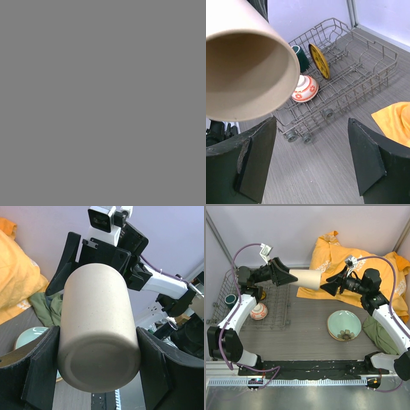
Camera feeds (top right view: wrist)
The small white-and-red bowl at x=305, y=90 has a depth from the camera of 59.1cm.
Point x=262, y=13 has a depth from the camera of 19.5cm.
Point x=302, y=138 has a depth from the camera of 49.7cm.
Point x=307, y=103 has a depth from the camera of 62.3cm.
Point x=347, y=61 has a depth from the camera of 68.0cm.
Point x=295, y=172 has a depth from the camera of 48.2cm.
